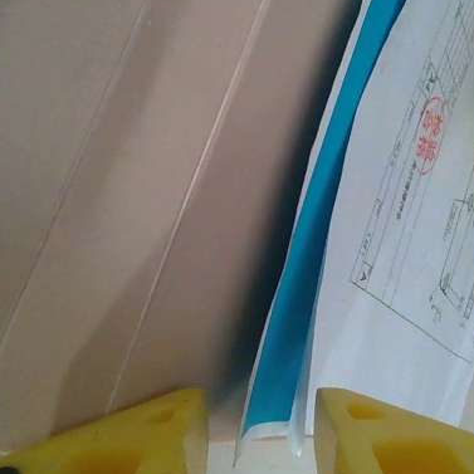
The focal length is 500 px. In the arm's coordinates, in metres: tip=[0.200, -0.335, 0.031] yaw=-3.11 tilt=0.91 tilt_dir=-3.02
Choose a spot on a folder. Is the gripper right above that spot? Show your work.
Folder: at (317, 216)
Spot straight below the gripper: (203, 380)
Gap right in the image ≈ 0.036 m
Gap up in the image ≈ 0.027 m
Image right, in the arm's axes = (cos(yaw), sin(yaw)) = (cos(-3.11), sin(-3.11)) = (-1.000, -0.032)
Image up, in the arm's axes = (-sin(yaw), cos(yaw)) = (0.032, -1.000)
Move = gap right × image right + gap up × image up = 0.036 × (-1.000, -0.032) + 0.027 × (0.032, -1.000) = (-0.035, -0.028) m
New position = tip + move = (0.200, -0.335) + (-0.035, -0.028) = (0.165, -0.363) m
Length of the move = √((-0.035)² + (-0.028)²) = 0.045 m
Lined up (within 0.02 m)? 0.045 ≥ 0.02, so no
